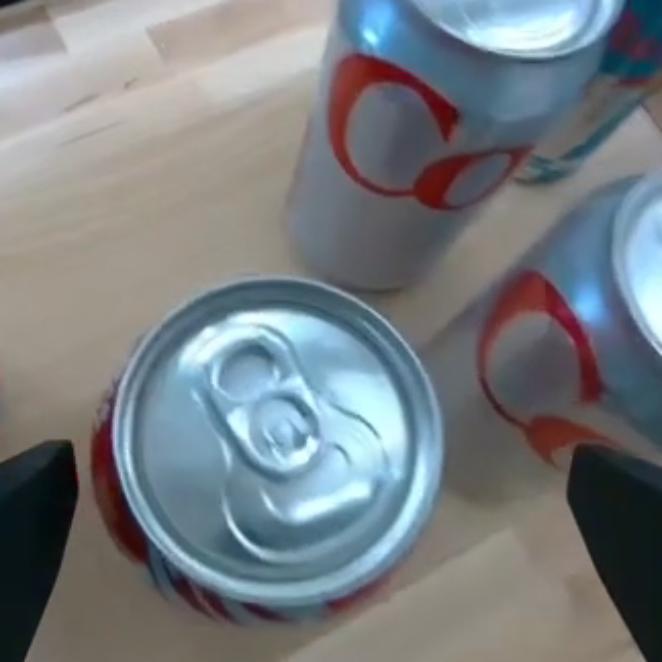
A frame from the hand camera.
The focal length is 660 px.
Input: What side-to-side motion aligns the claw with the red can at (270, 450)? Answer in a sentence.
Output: It comes to 0.9 cm to the left.
